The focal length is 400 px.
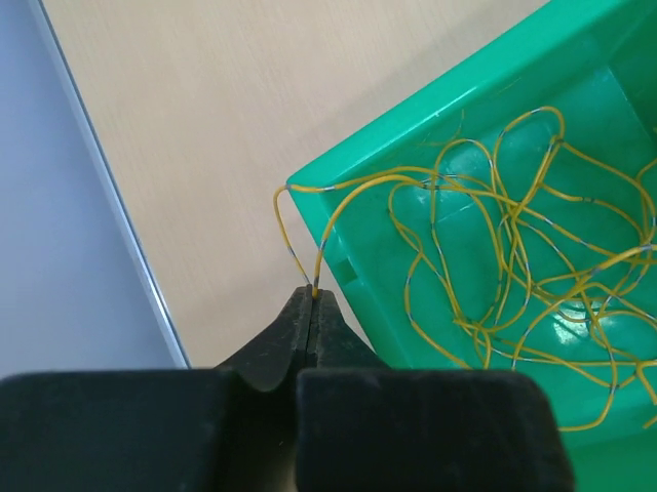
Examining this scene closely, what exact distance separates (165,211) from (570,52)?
0.229 metres

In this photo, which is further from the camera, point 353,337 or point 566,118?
point 566,118

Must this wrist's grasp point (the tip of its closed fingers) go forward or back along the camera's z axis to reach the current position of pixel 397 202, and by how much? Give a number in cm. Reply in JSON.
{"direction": "forward", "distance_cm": 3.9}

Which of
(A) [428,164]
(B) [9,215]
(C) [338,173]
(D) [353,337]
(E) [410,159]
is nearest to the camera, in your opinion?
(D) [353,337]

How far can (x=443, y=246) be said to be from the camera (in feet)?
0.612

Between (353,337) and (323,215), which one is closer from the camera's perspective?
(353,337)

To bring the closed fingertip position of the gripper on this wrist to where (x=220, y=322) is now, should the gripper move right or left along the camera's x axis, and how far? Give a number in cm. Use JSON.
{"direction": "left", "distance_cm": 6.4}

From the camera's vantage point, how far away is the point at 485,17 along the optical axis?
0.170m

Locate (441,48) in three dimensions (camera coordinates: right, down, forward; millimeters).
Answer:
(49, -91, 178)

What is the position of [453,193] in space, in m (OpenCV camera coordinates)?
(0.055, -0.026, 0.181)

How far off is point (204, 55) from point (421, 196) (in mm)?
149

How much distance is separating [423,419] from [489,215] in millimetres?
161

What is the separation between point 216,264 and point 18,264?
0.122 m

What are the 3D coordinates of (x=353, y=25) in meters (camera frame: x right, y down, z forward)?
(0.011, -0.109, 0.192)

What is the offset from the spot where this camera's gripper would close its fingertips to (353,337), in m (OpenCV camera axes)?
(0.011, 0.004, -0.053)

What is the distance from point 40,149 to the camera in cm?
28.1

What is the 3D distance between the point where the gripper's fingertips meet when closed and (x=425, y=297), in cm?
6.7

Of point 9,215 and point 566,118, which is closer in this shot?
point 566,118

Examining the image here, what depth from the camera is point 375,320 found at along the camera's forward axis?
12.9 centimetres

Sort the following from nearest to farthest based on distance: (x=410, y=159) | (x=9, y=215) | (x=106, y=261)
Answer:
(x=410, y=159) → (x=9, y=215) → (x=106, y=261)

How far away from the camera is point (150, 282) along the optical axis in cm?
28.9

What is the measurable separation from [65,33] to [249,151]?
170mm

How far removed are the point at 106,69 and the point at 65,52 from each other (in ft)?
0.137

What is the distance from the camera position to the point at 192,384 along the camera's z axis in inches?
1.45

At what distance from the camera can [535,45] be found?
99 millimetres

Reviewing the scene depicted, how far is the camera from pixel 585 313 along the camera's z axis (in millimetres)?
168

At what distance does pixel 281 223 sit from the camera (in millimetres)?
222
